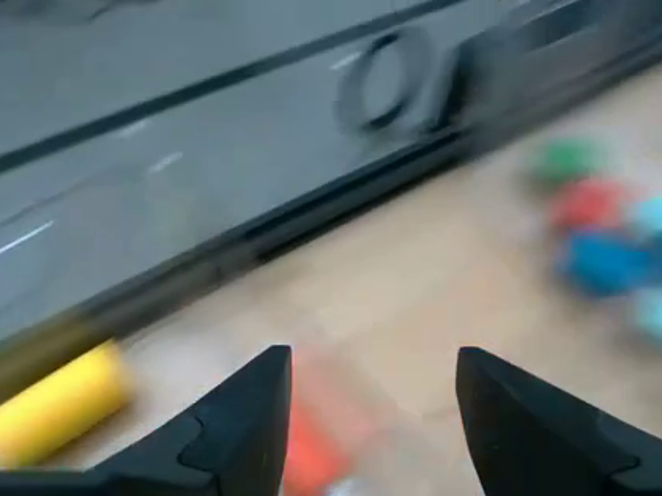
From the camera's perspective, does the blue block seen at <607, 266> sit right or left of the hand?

right

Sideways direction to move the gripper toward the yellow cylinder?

left

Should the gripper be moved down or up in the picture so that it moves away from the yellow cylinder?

up

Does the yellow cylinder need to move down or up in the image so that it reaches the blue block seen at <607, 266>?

up

